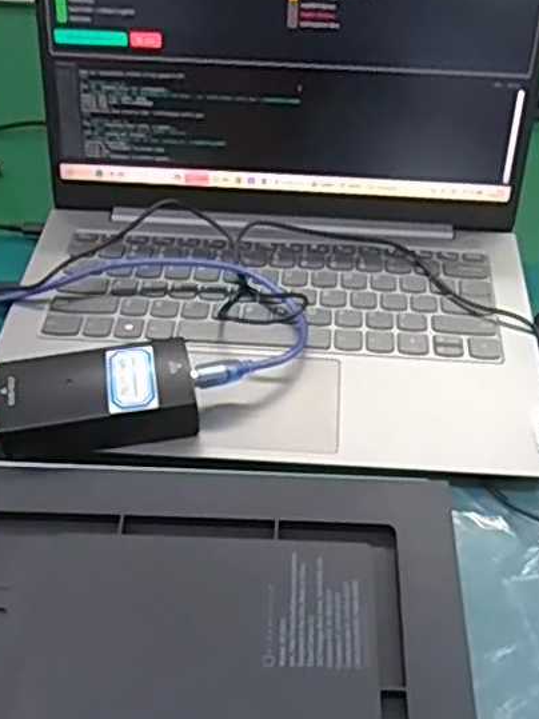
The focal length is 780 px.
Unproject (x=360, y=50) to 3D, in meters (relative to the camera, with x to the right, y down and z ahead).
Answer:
(0.058, -0.194, 0.529)

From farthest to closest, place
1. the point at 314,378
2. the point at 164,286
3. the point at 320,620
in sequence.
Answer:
the point at 164,286, the point at 314,378, the point at 320,620

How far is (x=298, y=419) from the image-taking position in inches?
16.86

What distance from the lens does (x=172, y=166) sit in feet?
1.84

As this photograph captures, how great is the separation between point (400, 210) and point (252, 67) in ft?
0.44

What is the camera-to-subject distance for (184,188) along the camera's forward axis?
0.57 metres

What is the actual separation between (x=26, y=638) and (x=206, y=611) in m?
0.08

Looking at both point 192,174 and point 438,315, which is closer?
point 438,315

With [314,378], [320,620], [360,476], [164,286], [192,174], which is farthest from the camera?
[192,174]

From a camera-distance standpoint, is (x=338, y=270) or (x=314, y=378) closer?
(x=314, y=378)

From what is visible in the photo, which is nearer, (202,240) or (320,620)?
(320,620)

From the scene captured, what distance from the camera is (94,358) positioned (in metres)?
0.42

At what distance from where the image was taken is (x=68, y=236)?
1.806ft

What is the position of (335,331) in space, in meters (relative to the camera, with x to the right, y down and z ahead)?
(0.040, -0.015, 0.476)

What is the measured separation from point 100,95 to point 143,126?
0.109ft

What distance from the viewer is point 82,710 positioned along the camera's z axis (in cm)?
30.3

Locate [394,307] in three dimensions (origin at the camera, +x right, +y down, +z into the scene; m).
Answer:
(0.078, -0.031, 0.494)

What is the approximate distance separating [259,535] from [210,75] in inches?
12.76

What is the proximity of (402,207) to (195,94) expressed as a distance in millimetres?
158

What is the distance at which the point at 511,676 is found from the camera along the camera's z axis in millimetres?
337

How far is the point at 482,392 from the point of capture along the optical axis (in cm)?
44.0

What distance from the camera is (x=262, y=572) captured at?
34.6cm

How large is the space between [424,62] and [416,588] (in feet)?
1.14
